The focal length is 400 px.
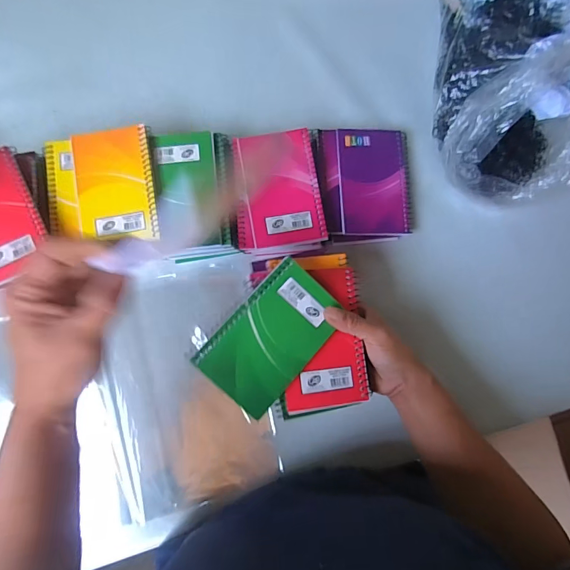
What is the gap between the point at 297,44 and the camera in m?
0.535

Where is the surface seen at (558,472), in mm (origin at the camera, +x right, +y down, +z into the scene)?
(396, 272, 533)

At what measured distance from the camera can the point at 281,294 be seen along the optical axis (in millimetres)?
367

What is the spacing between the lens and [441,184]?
1.587ft

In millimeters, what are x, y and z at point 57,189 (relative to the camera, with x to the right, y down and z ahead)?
(-243, -101, 458)

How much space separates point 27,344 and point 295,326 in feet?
0.657

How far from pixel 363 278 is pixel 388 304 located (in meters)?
0.043

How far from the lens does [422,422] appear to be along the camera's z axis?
36.0cm

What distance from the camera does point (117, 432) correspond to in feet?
1.480

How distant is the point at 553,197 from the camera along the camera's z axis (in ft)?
1.562

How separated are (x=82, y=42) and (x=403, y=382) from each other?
56.2 cm

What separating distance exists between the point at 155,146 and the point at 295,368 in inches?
11.41

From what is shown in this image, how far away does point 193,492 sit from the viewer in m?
0.436

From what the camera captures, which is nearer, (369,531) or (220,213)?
(369,531)

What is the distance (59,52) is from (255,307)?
0.436m

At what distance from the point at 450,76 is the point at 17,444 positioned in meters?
0.528

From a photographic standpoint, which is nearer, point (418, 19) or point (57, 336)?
point (57, 336)

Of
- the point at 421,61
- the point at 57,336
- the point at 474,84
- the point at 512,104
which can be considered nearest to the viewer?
the point at 57,336

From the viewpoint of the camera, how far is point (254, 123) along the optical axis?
52.2 centimetres

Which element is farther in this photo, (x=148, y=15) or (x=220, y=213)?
(x=148, y=15)

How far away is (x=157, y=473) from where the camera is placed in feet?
1.452

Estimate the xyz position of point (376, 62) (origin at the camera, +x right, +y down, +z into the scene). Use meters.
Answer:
(0.120, -0.283, 0.523)

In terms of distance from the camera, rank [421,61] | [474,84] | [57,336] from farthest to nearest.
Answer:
[421,61], [474,84], [57,336]
